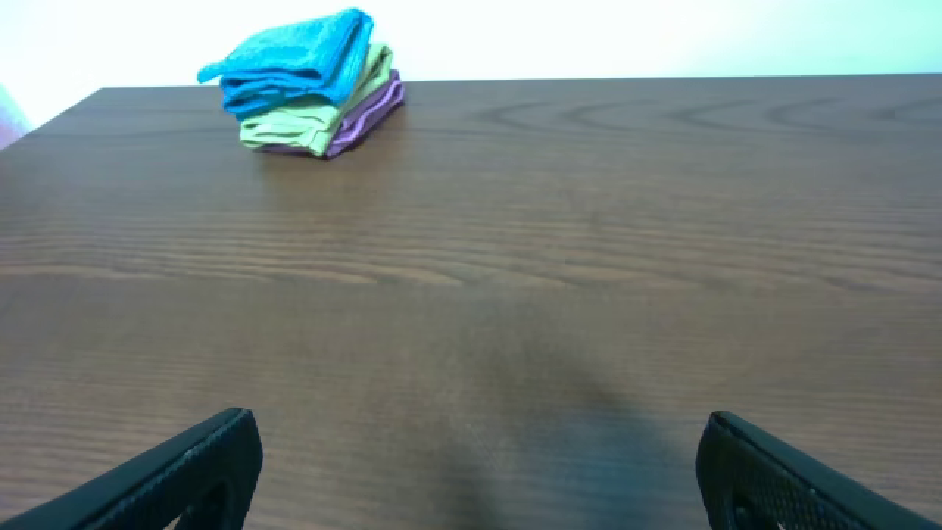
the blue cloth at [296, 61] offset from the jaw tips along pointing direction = 37.3 cm
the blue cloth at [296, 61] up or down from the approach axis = up
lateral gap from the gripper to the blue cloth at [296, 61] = left 15.3 cm
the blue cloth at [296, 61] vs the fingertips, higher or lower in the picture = higher
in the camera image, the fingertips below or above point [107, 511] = above
